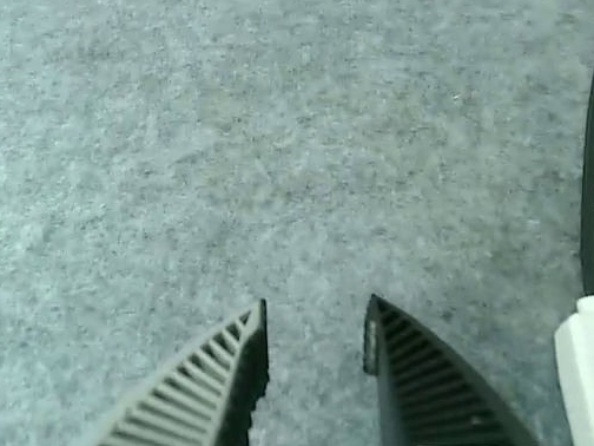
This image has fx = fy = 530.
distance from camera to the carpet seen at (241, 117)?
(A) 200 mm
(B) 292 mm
A

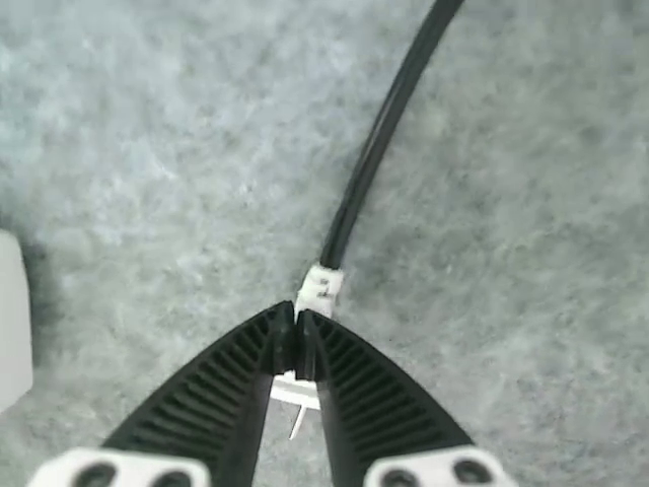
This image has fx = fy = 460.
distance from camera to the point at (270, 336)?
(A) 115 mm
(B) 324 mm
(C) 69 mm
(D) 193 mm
A

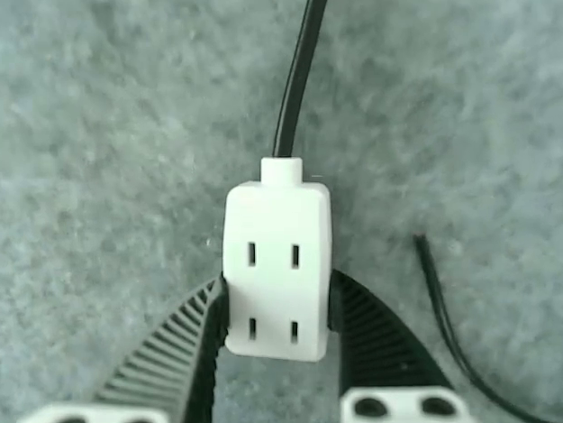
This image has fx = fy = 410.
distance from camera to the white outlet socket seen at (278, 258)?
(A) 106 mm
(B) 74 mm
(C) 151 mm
A

